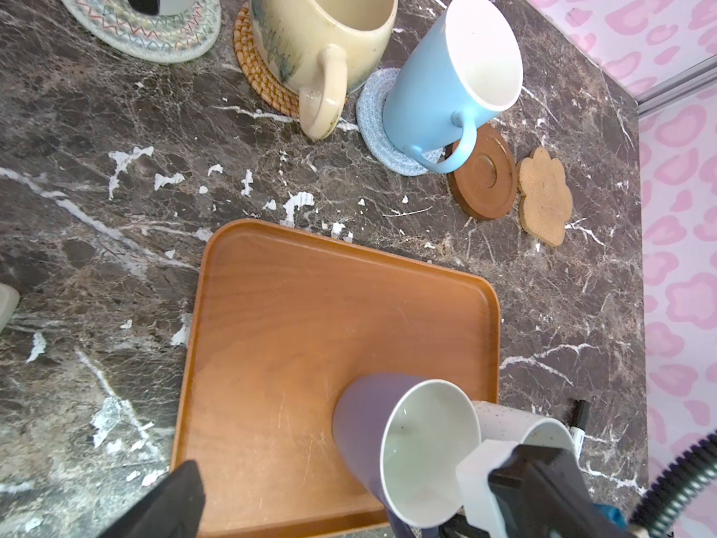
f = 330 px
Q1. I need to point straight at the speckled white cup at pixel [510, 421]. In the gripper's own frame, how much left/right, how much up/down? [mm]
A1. Move the gripper 126 mm to the right and 119 mm down.

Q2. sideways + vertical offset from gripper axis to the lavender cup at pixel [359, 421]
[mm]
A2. To center the lavender cup at pixel [359, 421] on the tool axis, the gripper moves 3 mm to the right and 95 mm down.

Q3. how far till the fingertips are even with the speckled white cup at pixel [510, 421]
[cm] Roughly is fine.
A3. The speckled white cup at pixel [510, 421]: 13 cm.

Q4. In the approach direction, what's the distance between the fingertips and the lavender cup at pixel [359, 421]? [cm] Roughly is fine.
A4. About 11 cm.

